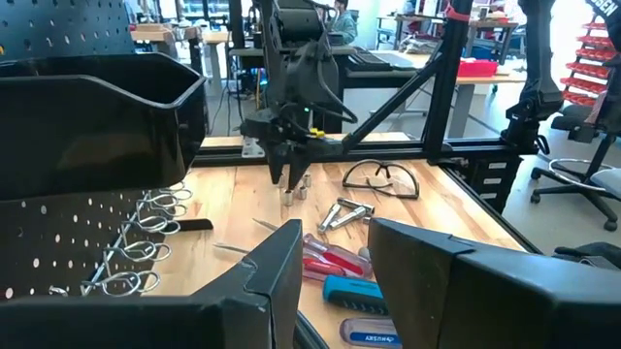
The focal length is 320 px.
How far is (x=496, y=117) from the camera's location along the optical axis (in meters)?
3.354

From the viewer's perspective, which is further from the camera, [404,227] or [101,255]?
[101,255]

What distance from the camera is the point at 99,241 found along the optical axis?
28.4 cm

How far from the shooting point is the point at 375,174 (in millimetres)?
679

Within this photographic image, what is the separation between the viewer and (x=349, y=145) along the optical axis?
28.76 inches

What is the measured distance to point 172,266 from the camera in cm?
43.6

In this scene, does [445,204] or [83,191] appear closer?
[83,191]

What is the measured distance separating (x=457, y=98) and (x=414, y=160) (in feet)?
6.997

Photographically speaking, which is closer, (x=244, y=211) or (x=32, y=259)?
(x=32, y=259)

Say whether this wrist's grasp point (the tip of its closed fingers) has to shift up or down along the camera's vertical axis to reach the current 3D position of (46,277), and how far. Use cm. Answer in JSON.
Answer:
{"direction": "down", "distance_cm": 5.1}

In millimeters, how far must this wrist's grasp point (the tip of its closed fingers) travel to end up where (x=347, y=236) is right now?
401

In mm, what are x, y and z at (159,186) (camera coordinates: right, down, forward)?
(-75, 4, 153)

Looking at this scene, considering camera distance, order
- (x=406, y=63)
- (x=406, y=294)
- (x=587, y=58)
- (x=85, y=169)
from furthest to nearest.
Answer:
(x=587, y=58) → (x=406, y=63) → (x=85, y=169) → (x=406, y=294)

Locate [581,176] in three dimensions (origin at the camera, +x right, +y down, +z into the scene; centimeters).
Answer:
(183.2, -0.4, 212.0)

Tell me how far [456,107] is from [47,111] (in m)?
2.853

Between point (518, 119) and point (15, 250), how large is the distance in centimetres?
91.8

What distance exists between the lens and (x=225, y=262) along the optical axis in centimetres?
44.3

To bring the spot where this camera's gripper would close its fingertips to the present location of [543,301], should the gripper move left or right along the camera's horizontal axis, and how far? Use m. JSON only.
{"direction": "right", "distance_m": 0.019}

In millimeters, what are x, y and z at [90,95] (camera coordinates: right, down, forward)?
(-89, -33, 125)

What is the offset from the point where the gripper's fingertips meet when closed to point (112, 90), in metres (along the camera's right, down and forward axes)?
(-0.091, -0.054, 0.015)

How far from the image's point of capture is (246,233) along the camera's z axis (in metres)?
0.502

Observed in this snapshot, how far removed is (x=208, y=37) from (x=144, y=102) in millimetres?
2974

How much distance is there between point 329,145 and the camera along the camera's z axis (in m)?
0.475

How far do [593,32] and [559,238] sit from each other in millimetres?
2631

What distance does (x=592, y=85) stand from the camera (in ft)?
9.834

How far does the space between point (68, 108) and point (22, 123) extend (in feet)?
0.066

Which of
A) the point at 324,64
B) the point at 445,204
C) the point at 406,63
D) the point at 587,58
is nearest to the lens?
the point at 324,64
